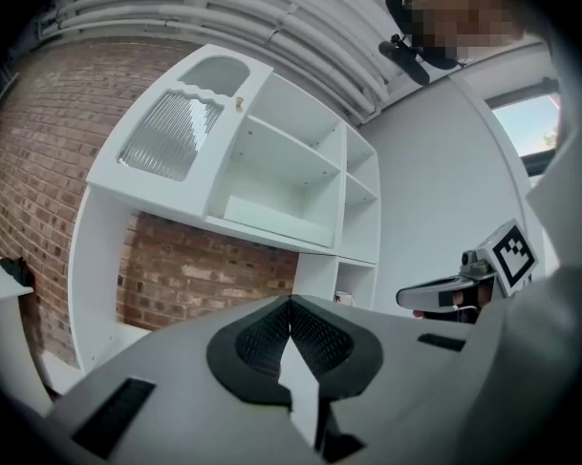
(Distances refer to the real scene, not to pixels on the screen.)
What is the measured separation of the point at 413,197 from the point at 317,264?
0.785 m

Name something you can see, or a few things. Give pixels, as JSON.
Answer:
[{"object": "ribbed-glass cabinet door", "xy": [170, 128]}]

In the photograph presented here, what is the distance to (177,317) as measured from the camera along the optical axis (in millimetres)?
450

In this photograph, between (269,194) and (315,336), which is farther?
(269,194)

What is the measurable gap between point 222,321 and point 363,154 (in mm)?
966

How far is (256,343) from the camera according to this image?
0.208ft

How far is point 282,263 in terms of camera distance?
0.706 metres

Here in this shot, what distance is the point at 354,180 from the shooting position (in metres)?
0.554

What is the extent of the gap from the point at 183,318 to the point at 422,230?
4.157 ft

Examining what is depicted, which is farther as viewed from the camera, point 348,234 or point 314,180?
point 348,234

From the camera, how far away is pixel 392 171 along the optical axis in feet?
2.946

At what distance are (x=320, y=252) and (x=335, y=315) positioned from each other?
39.2 centimetres

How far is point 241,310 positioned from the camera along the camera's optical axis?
7.6 centimetres

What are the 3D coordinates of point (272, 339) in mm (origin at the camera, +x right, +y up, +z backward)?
(-11, -67, -78)

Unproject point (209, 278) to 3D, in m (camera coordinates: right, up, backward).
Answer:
(-0.333, -0.191, -0.535)

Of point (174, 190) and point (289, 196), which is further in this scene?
point (289, 196)

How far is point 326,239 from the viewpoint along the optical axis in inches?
17.27

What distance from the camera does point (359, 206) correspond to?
2.401 feet
